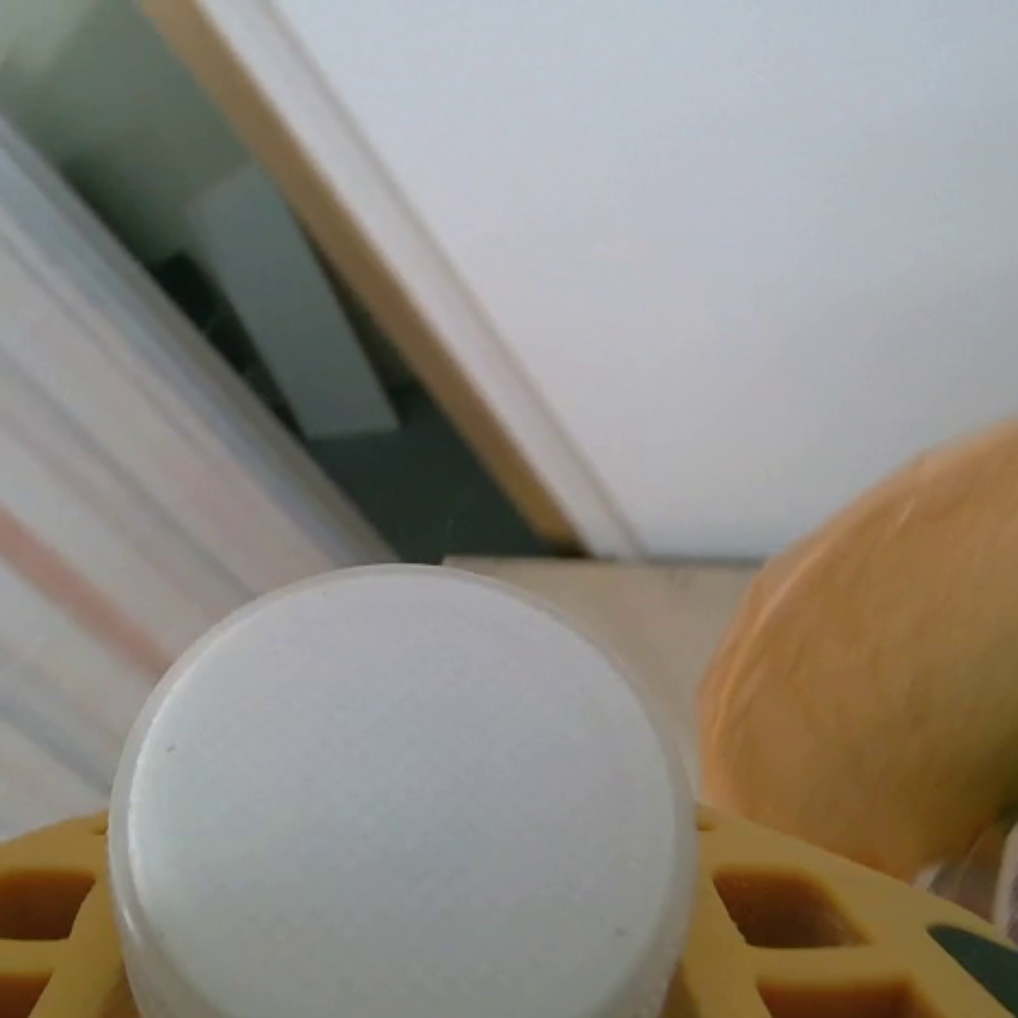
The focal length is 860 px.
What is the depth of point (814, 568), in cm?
29.6
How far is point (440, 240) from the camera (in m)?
0.67
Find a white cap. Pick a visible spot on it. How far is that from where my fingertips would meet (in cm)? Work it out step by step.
Where the fingertips would meet: pixel (405, 825), depth ≈ 9.4 cm
White cap: pixel (401, 814), depth ≈ 5.9 cm
Ahead = object depth - fingertip depth = 5.9 - 9.4 = -3.5 cm
Right of the fingertips ≈ -0.1 cm
Down from the fingertips ≈ -1.3 cm
Total distance = √(ahead² + right² + down²) = √((-3.5)² + (-0.1)² + (-1.3)²) = 3.7 cm
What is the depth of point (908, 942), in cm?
6.1
